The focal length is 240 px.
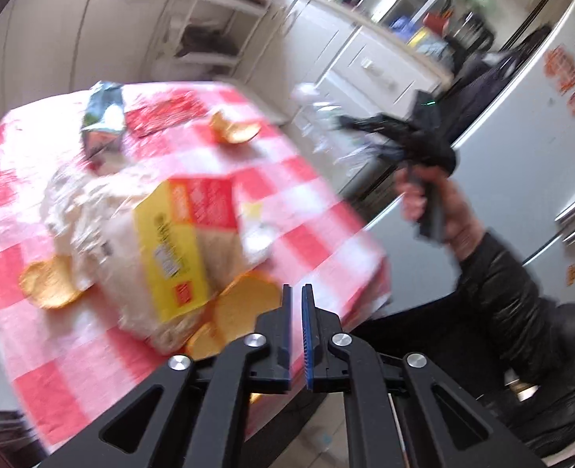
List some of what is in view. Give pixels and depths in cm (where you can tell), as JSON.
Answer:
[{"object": "red wrapper", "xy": [164, 111], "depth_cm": 32.2}, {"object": "foil snack bag", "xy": [103, 119]}, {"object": "fridge", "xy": [532, 139]}]

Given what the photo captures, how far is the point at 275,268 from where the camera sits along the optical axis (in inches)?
10.62

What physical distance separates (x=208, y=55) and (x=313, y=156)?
0.629m

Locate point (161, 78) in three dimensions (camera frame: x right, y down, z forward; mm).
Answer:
(-567, -688, 812)

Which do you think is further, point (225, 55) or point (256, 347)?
point (225, 55)

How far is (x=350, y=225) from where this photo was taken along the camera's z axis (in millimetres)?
383

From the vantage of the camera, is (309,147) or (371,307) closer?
(371,307)

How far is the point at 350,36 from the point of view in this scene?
0.637 meters

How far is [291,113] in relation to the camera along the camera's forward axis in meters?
0.927

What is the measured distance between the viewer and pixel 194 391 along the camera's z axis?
0.062m

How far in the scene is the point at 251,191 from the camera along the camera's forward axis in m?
0.323

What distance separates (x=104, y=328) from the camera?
0.475 feet

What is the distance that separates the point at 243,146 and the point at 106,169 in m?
0.218

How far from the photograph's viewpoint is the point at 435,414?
0.041 meters

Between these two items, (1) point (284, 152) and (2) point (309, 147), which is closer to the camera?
(1) point (284, 152)

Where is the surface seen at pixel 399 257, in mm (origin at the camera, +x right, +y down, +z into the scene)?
(363, 79, 728)

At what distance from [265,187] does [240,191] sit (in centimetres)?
4.4

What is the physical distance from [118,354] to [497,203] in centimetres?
79.1
